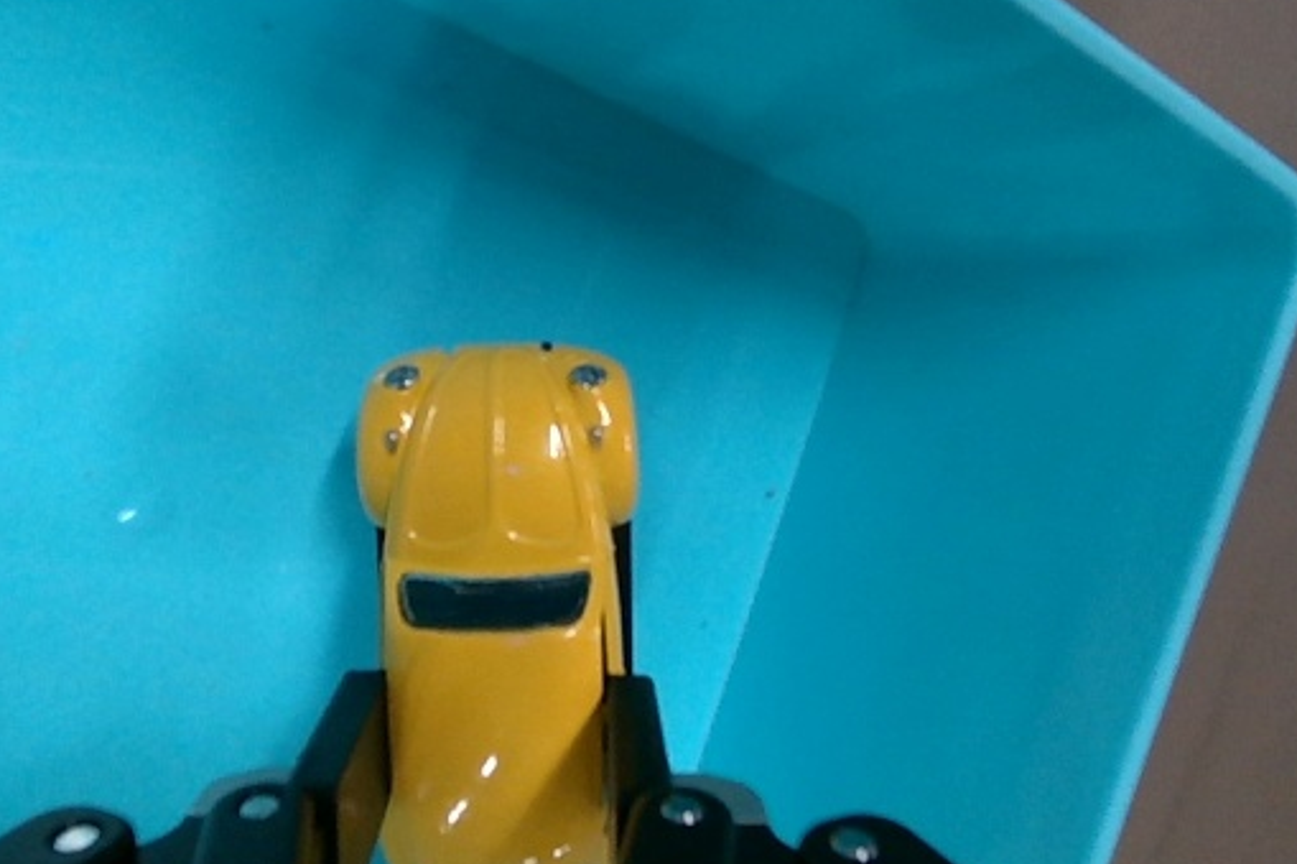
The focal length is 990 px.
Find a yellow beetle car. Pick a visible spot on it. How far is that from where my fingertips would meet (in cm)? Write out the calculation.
Where the fingertips would meet: at (501, 732), depth ≈ 16.4 cm
Yellow beetle car: at (495, 623), depth ≈ 14.9 cm
Ahead = object depth − fingertip depth = 14.9 − 16.4 = -1.5 cm
Right of the fingertips ≈ 0.0 cm
Down from the fingertips ≈ -2.2 cm
Straight-line distance = √(ahead² + right² + down²) = √((-1.5)² + 0.0² + (-2.2)²) = 2.7 cm
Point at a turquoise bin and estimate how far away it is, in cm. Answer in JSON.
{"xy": [1020, 521], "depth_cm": 20.2}
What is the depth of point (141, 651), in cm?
19.4
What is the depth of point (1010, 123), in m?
0.175
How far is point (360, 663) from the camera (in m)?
0.215
